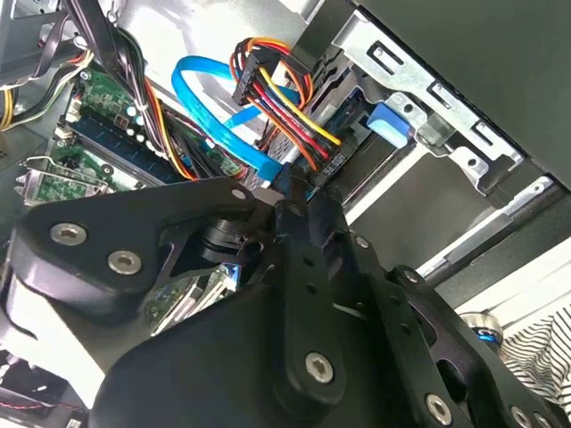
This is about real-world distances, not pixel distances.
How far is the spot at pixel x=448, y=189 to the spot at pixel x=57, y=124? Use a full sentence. As the crow flies, the spot at pixel x=448, y=189 to the spot at pixel x=57, y=124 is 0.323 metres.
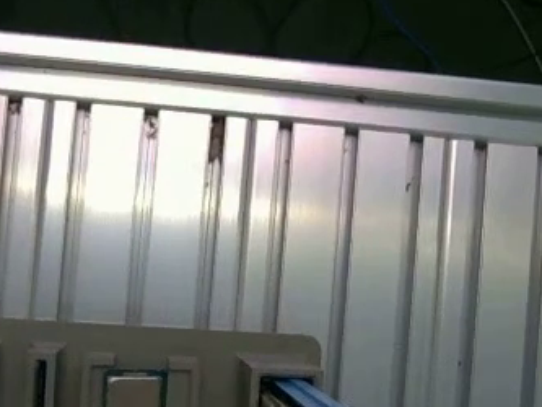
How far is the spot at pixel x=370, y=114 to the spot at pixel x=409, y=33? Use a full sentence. As the crow flies, the spot at pixel x=370, y=114 to the spot at pixel x=409, y=33 is 0.994 metres.
